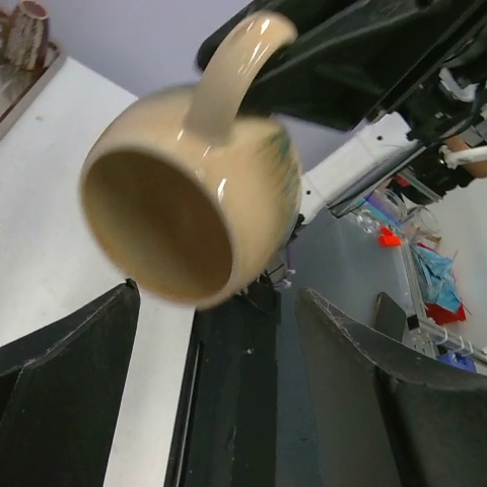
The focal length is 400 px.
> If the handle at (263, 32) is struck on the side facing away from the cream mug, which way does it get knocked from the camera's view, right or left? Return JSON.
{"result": "left"}
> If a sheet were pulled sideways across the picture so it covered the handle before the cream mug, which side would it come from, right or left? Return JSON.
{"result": "right"}
